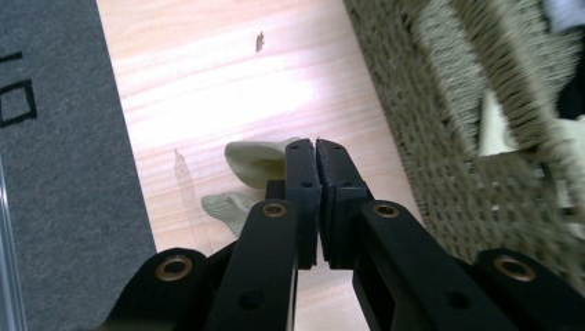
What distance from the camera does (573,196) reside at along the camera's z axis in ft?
0.33

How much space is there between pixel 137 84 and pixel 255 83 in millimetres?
88

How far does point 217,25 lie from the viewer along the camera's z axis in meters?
0.23

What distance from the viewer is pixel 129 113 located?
218mm

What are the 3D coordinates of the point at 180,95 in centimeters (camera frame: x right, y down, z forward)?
(-8.3, -5.2, 22.0)

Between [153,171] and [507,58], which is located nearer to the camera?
[507,58]

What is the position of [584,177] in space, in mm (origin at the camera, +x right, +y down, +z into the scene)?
(98, 4, 100)

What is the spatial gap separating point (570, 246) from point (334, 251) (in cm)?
9.1

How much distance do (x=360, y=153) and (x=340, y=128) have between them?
0.078 ft

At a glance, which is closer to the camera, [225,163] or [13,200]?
[225,163]

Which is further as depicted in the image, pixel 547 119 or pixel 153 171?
pixel 153 171

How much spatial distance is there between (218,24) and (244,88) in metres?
0.06

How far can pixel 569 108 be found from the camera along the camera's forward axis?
214 millimetres

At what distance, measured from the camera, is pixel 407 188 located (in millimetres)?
217

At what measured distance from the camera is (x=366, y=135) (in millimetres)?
221

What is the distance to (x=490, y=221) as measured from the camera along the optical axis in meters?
0.15

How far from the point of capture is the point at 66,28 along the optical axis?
0.88 m

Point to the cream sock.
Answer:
(255, 162)
